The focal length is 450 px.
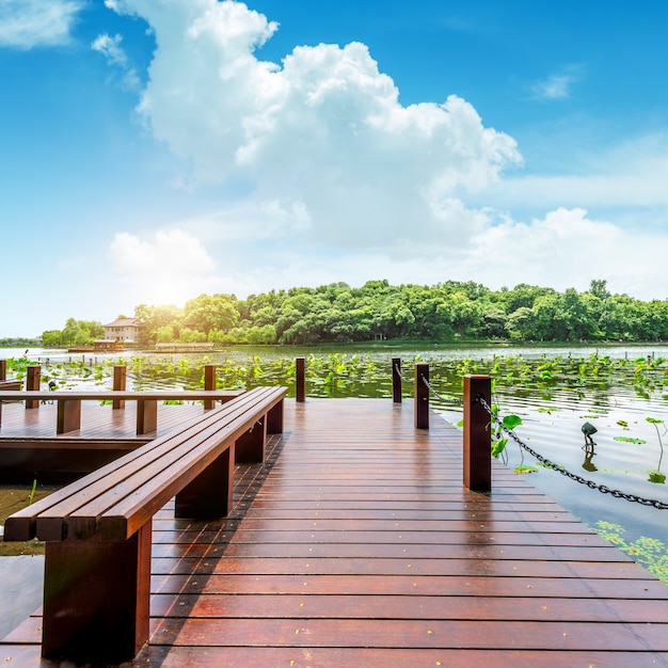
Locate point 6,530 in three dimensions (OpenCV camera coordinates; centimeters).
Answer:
(-90, 54, 123)

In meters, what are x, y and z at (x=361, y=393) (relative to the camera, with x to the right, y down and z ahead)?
(0.74, 1.61, 12.20)

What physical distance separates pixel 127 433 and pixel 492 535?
4.61m

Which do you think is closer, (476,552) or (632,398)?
(476,552)

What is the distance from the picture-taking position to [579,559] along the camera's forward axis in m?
2.21

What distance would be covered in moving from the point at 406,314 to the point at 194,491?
56.2 m

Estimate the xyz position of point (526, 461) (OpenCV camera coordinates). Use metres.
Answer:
(2.72, 1.80, 6.32)

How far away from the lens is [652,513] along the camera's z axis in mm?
4453

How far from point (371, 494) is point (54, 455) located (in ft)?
13.7

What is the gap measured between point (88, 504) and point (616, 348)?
5403 centimetres

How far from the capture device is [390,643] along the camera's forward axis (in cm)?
157

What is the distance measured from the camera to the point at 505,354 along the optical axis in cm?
3164

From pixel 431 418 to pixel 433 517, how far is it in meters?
3.53

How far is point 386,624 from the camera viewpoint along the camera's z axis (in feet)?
5.53

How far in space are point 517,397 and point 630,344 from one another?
2163 inches

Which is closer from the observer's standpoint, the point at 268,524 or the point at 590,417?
the point at 268,524

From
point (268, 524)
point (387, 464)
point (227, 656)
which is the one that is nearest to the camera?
point (227, 656)

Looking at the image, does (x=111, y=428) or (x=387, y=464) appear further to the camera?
(x=111, y=428)

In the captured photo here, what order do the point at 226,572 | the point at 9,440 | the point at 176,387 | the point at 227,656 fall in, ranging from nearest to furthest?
the point at 227,656 < the point at 226,572 < the point at 9,440 < the point at 176,387

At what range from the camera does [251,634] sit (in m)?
1.63

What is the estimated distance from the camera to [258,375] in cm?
1634

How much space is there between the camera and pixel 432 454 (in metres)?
4.32

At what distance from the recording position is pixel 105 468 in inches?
72.9
